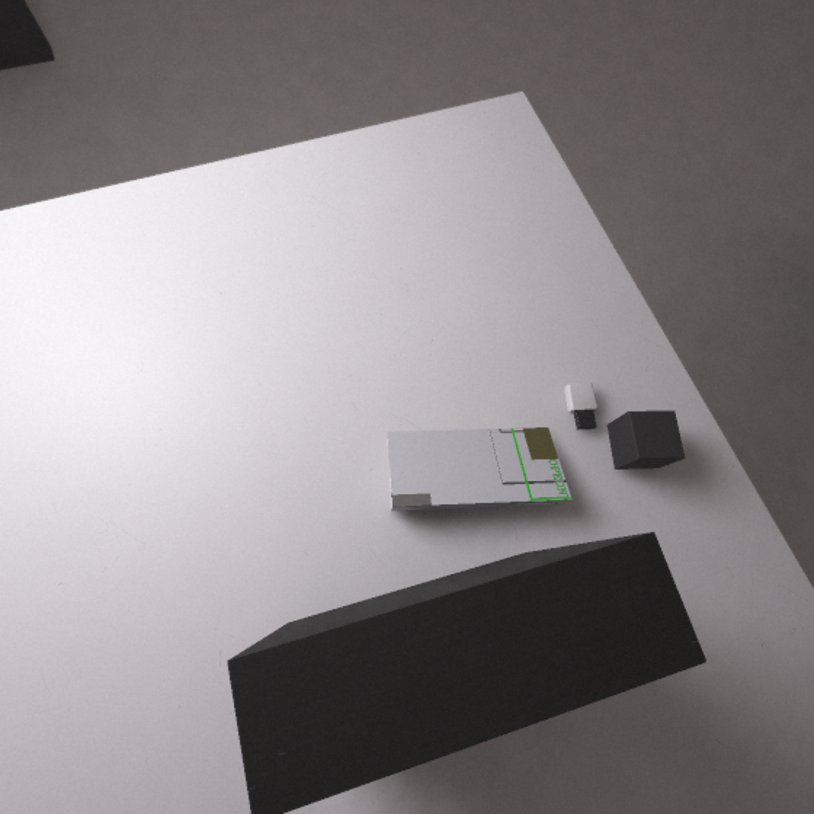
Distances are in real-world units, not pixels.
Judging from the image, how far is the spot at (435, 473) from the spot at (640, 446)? Approx. 0.123 m.
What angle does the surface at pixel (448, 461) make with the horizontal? Approx. 22 deg.
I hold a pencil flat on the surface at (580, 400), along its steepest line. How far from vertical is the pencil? Approx. 89 deg.
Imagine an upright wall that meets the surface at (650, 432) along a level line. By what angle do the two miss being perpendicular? Approx. 0 deg.
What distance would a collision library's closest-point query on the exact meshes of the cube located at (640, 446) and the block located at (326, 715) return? Approx. 0.081 m.
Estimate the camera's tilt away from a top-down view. Approx. 19 deg.
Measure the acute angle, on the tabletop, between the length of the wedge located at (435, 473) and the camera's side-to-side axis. Approx. 3 deg.
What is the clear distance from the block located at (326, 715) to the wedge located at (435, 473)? Approx. 0.028 m.
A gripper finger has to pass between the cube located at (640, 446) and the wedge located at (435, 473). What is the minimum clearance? Approx. 0.040 m.
